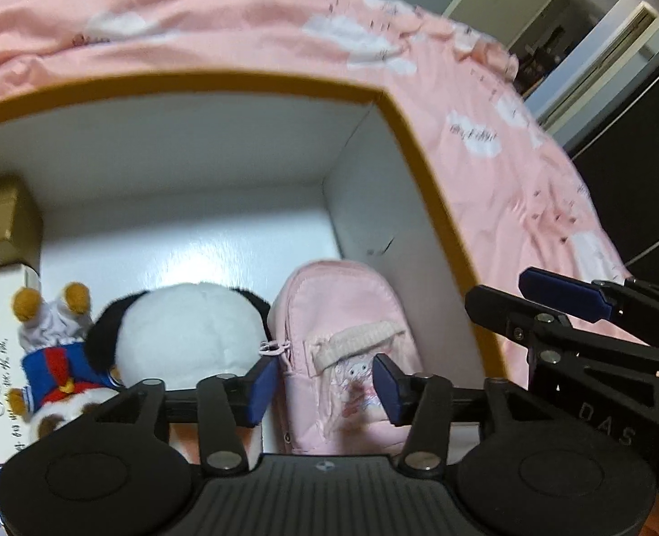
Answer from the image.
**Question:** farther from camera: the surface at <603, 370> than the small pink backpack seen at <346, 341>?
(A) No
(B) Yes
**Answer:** (A)

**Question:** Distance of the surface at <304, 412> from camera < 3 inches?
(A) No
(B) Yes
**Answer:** (A)

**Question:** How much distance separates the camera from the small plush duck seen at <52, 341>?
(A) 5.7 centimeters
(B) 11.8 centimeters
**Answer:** (B)

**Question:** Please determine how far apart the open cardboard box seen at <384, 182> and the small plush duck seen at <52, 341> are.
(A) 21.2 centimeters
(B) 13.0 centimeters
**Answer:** (A)

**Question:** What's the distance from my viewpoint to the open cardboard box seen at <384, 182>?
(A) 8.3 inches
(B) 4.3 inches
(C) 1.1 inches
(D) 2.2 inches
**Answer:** (A)

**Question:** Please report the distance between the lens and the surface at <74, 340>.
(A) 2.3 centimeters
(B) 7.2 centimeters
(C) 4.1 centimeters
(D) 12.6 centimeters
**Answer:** (D)

